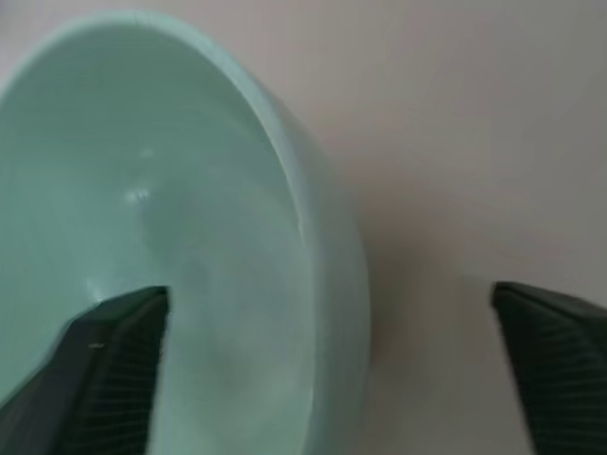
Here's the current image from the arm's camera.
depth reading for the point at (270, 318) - 5.8in.
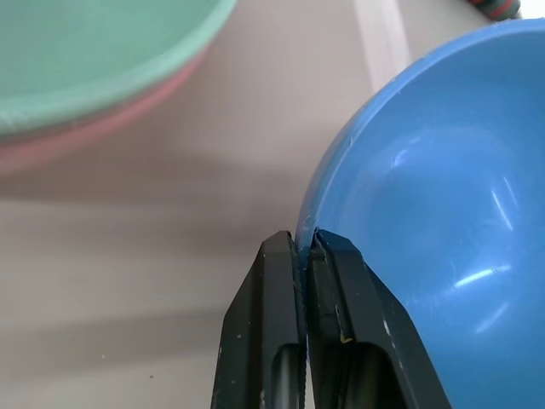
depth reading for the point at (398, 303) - 2.6in.
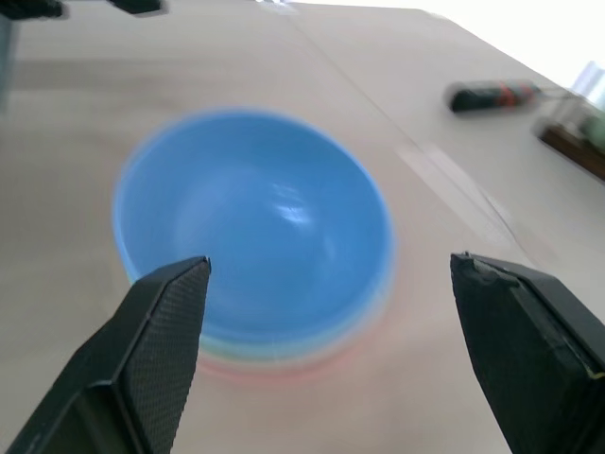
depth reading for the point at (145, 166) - 8.6in.
